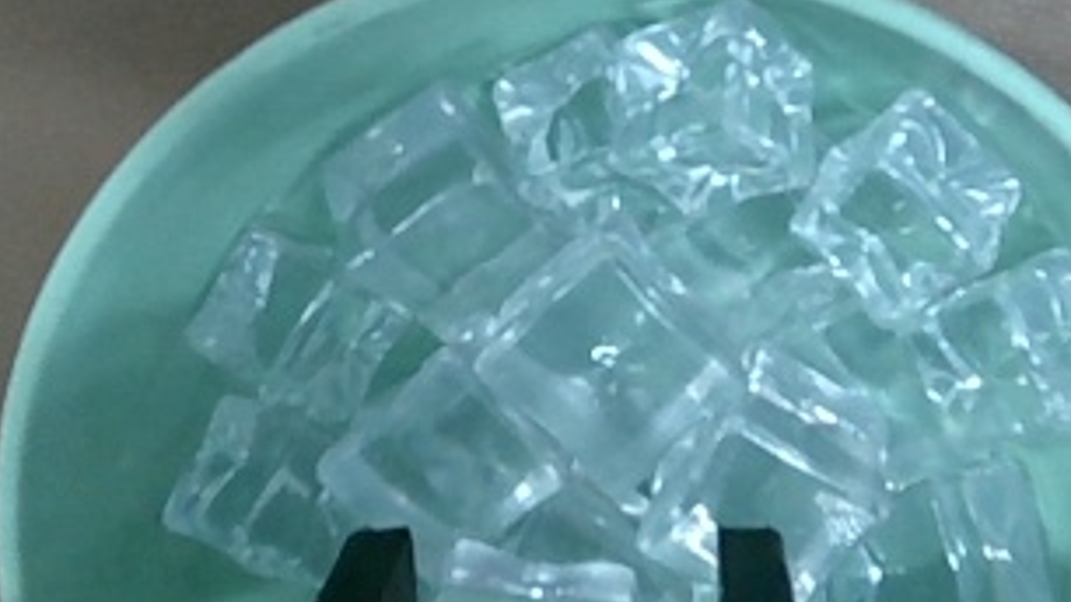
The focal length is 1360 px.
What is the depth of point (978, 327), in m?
0.154
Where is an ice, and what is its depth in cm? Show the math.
Position in the image: (911, 201)
Edge pixels: (841, 275), (978, 145)
Span in the image = √((978 − 841)² + (275 − 145)²) = 189 px
True span ≈ 2.2 cm
Depth = focal length × true span / span in the image = 1360 × 2.2 / 189 = 15.8 cm
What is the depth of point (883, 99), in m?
0.149
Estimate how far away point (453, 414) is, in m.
0.160
